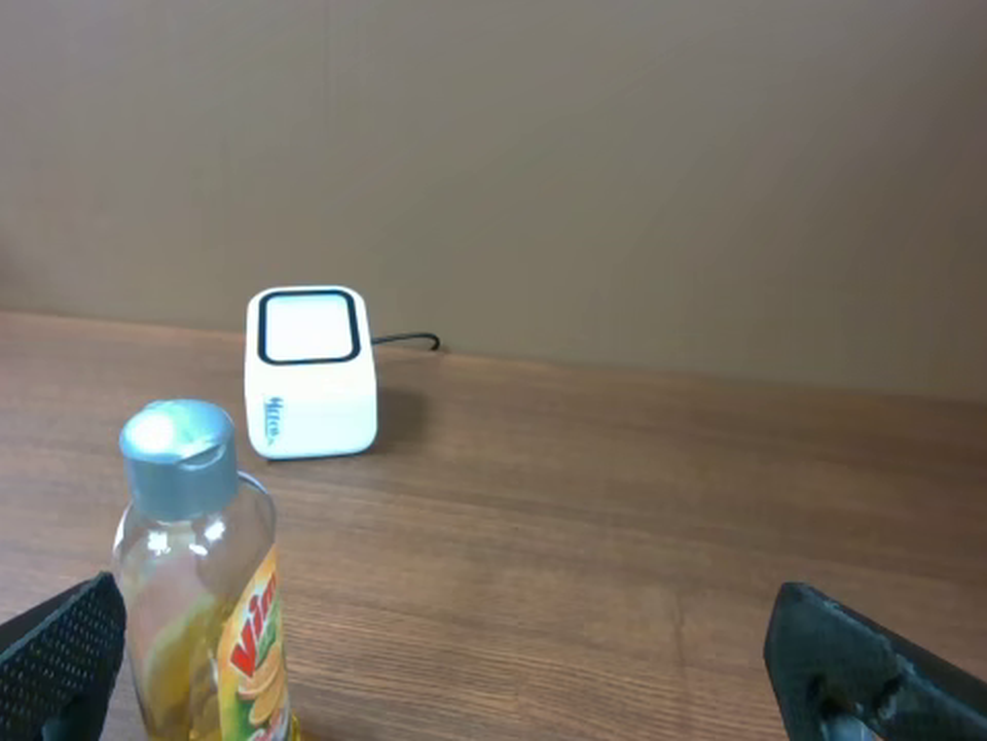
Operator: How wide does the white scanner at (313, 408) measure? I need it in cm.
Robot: I'd say 8.8 cm.
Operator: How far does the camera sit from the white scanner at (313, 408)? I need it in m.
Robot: It's roughly 0.456 m from the lens.
